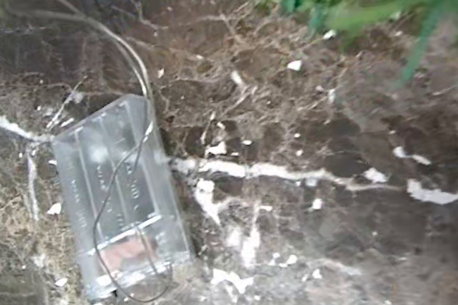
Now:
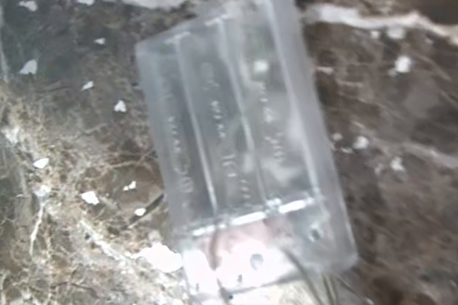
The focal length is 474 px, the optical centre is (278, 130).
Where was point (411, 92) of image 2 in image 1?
[323, 223]
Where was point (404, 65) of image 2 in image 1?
[317, 204]
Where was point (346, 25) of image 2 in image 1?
[279, 177]
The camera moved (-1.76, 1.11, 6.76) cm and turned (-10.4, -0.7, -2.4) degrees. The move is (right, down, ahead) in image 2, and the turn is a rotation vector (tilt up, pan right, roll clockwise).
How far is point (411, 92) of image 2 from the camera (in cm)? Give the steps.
In image 1: (323, 223)
Lens distortion: small, but non-square pixels can throw off triangulation
Depth by eye ≈ 13.8 cm
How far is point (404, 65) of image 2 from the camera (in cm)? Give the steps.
In image 1: (317, 204)
Lens distortion: small, but non-square pixels can throw off triangulation
Depth by eye ≈ 13.8 cm
